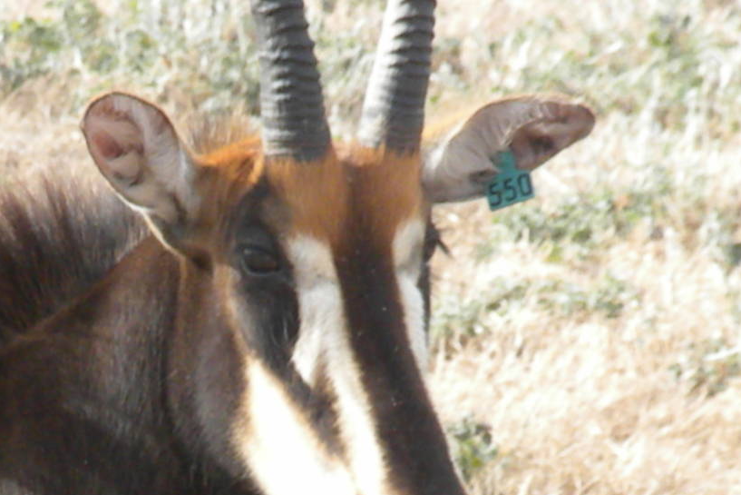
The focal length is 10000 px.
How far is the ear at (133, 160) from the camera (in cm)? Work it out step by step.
Edge pixels: (99, 96), (187, 241)
Real size ≈ 14.8 cm
Size in the image = √((187 - 99)² + (241 - 96)²) = 170 px
Depth = focal length × real size / size in the image = 10000 × 14.8 / 170 = 870.6 cm
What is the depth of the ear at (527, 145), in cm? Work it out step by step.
Edge pixels: (425, 196), (592, 111)
Real size ≈ 16.7 cm
Size in the image = √((592 - 425)² + (196 - 111)²) = 187 px
Depth = focal length × real size / size in the image = 10000 × 16.7 / 187 = 893.0 cm
